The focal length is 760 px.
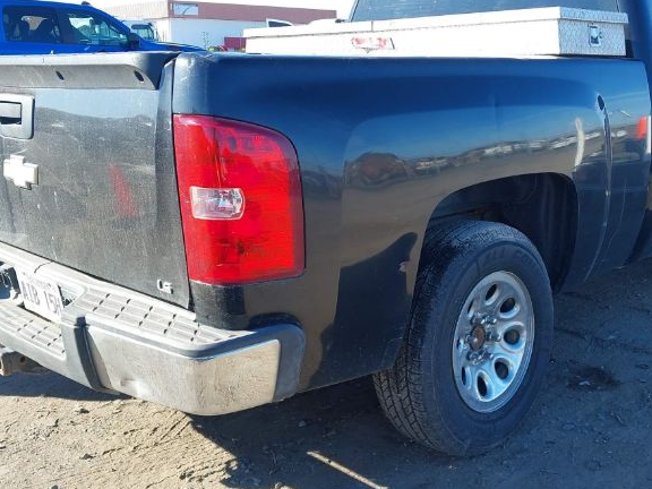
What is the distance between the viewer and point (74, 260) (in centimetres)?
278

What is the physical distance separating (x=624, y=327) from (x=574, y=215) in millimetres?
1386

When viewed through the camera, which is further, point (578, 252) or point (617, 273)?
point (617, 273)

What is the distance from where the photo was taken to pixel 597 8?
377cm

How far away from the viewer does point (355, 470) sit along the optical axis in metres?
3.01

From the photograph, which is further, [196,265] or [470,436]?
[470,436]

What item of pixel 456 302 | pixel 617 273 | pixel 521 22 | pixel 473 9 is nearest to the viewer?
pixel 456 302

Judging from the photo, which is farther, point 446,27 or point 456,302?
point 446,27

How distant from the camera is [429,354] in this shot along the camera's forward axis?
2.72m

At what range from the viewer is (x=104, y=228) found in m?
2.58

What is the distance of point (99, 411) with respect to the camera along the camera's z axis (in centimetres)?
358

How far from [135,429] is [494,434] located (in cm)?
157

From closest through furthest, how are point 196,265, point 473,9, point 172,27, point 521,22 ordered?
1. point 196,265
2. point 521,22
3. point 473,9
4. point 172,27

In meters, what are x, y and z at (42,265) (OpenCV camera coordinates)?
(-1.06, 0.08, 2.90)

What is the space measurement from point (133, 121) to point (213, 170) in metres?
0.38

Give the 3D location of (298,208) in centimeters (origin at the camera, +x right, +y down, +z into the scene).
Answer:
(-8, -10, 224)

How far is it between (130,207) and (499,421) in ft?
5.58

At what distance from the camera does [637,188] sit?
3.55 meters

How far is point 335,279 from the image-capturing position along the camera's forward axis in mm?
2385

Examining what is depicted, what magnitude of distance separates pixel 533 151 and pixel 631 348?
1.70 m

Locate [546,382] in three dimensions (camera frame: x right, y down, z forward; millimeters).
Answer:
(1090, 681, 3684)

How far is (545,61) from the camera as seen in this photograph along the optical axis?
3.03 m

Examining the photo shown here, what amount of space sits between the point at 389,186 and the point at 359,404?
56.4 inches
